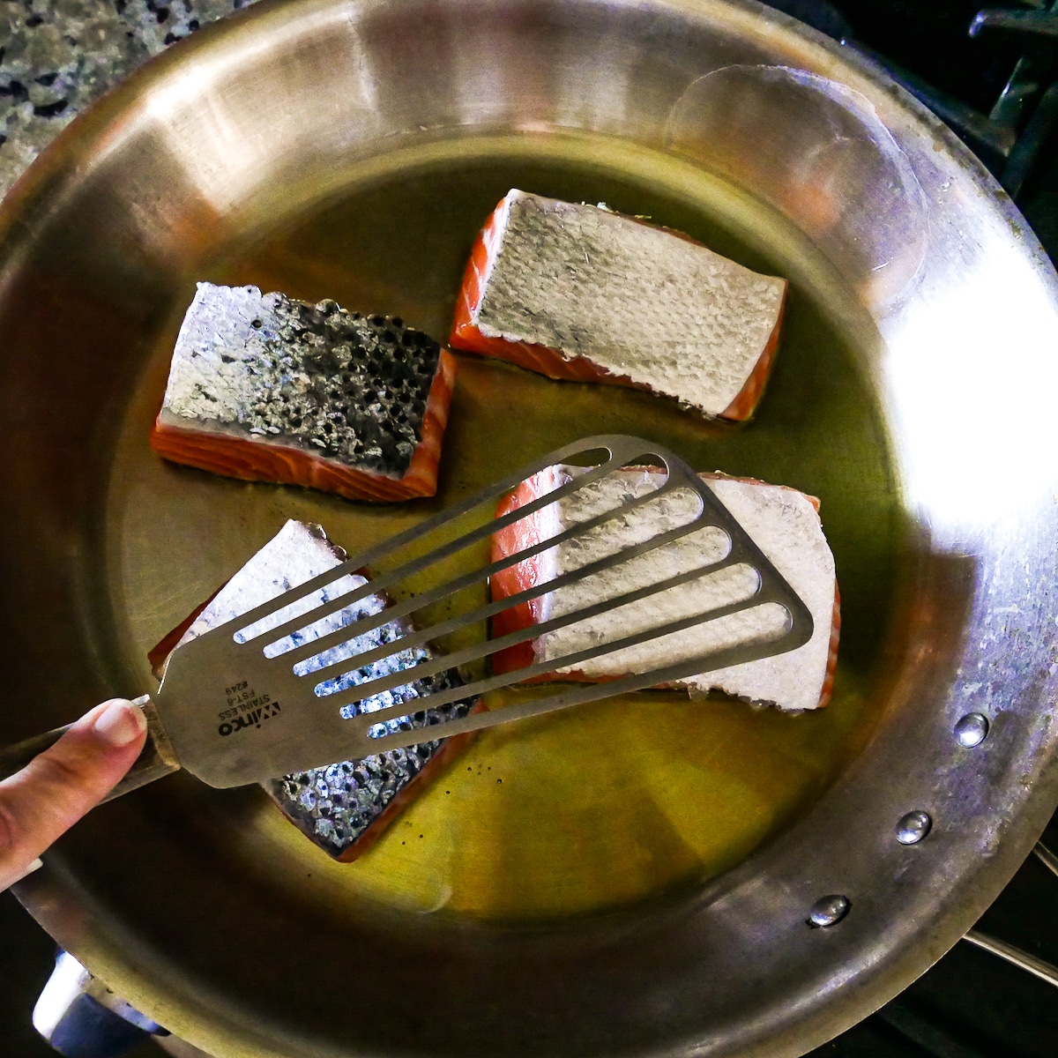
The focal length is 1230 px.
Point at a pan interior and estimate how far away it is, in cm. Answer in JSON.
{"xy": [613, 751], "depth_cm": 37.5}
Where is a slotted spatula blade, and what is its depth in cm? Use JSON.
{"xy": [324, 636], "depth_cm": 32.9}
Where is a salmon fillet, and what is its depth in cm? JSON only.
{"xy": [748, 507], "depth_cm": 36.5}
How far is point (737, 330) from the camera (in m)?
0.39
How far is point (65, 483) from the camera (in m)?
0.38
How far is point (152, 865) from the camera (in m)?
0.34
